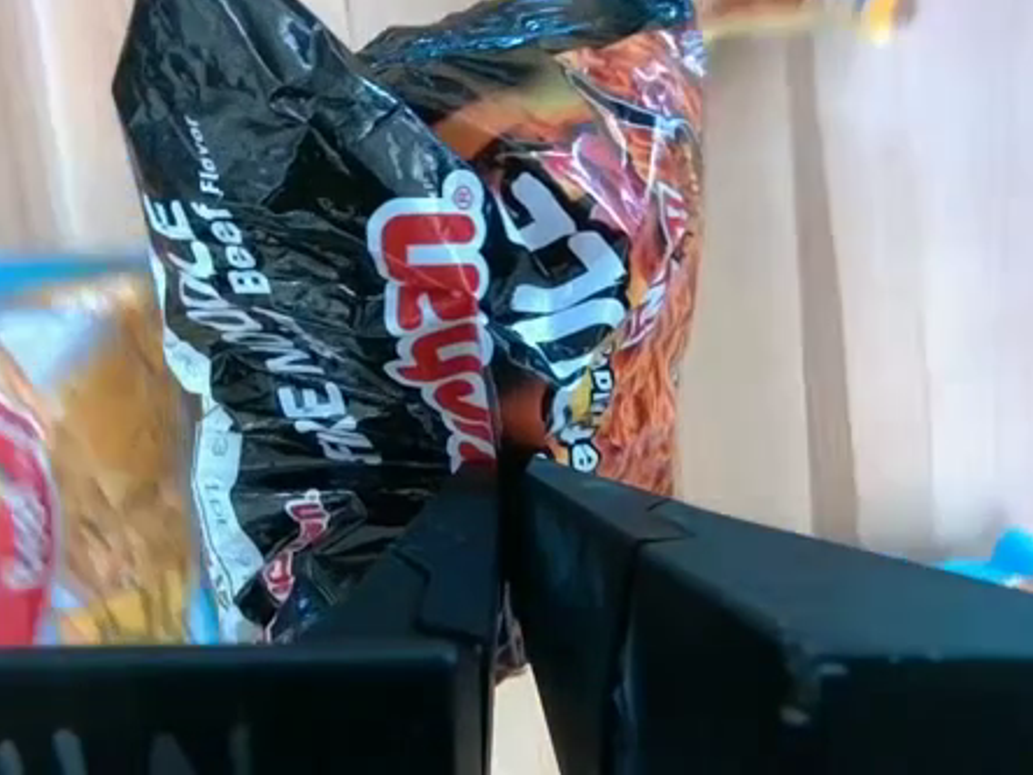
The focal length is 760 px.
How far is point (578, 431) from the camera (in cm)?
10.6
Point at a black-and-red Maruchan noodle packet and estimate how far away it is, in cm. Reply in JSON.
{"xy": [401, 261], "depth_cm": 9.5}
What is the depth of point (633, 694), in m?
0.058
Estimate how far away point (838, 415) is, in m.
0.241
